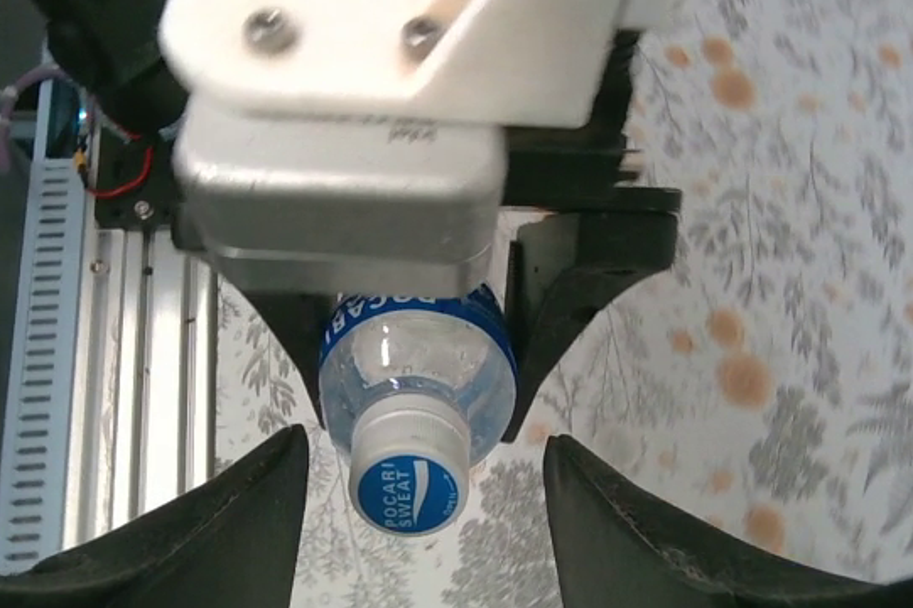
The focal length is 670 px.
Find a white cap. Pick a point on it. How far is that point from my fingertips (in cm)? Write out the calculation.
Where the fingertips would meet: at (425, 447), depth ≈ 14.9 cm
White cap: at (409, 439), depth ≈ 15.6 cm
Ahead = object depth - fingertip depth = 15.6 - 14.9 = 0.7 cm
Right of the fingertips ≈ -0.4 cm
Down from the fingertips ≈ -0.1 cm
Total distance = sqrt(ahead^2 + right^2 + down^2) = sqrt(0.7^2 + (-0.4)^2 + (-0.1)^2) = 0.8 cm
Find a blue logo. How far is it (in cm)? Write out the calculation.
Pixel: (409, 495)
Edges: (358, 494), (458, 494)
Size in the image = 458 - 358 = 100 px
Actual size ≈ 2.4 cm
Depth = focal length * actual size / size in the image = 670 * 2.4 / 100 = 16.1 cm
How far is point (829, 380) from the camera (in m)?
0.496
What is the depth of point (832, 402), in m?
0.491
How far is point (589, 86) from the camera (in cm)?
7.7
